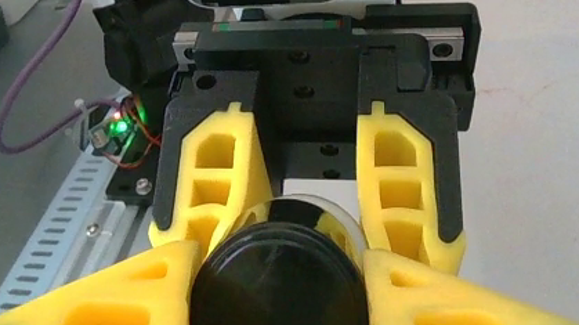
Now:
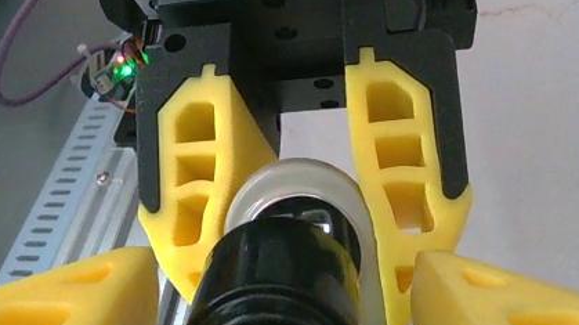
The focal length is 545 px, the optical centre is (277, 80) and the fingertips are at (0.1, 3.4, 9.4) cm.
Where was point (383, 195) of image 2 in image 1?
[383, 232]
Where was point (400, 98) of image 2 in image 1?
[404, 148]
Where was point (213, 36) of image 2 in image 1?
[241, 80]
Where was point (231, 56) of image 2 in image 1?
[256, 98]
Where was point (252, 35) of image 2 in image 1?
[273, 90]
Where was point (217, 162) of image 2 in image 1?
[232, 189]
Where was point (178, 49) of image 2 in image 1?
[209, 87]
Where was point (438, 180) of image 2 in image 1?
[435, 223]
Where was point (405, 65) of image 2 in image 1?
[411, 119]
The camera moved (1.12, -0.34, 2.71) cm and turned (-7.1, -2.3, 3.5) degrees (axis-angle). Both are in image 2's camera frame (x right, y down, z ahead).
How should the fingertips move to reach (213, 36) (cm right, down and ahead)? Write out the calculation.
In image 1: (241, 80)
Lens distortion: small
Corrected for the turn = (241, 80) rotated by (7.1, 2.3, -3.5) degrees = (261, 14)
Shift in x = 261 - 213 = 48 px
Pixels from centre = 261 - 277 = -16 px
Depth = (focal length * move right - pixels from centre * move ahead) / shift = (545 * 1.12 - (-16) * 2.71) / 48 = (610.4 - (-43.36)) / 48 = 653.76 / 48 = 13.6 cm
Right of the camera = (x - centre x) * depth / focal length = (213 - 277) * 13.6 / 545 = -1.6 cm
Down from the camera = (y - centre y) * depth / focal length = (36 - 80) * 13.6 / 545 = -1.1 cm
From the fingertips = (right, down, depth) - fingertips = (-1.6, -1.1, 13.6) - (0.1, 3.4, 9.4) = (-1.7, -4.5, 4.2) cm
Between the fingers? no
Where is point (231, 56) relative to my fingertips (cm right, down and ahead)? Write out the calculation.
In image 1: (256, 98)
Lens distortion: small
Corrected for the turn = (256, 98) rotated by (7.1, 2.3, -3.5) degrees = (277, 31)
Shift in x = 277 - 231 = 46 px
Pixels from centre = 277 - 277 = 0 px
Depth = (focal length * move right - pixels from centre * move ahead) / shift = (545 * 1.12 - 0 * 2.71) / 46 = (610.4 - 0) / 46 = 610.4 / 46 = 13.3 cm
Right of the camera = (x - centre x) * depth / focal length = (231 - 277) * 13.3 / 545 = -1.1 cm
Down from the camera = (y - centre y) * depth / focal length = (56 - 80) * 13.3 / 545 = -0.6 cm
From the fingertips = (right, down, depth) - fingertips = (-1.1, -0.6, 13.3) - (0.1, 3.4, 9.4) = (-1.2, -4.0, 3.9) cm
Between the fingers? no
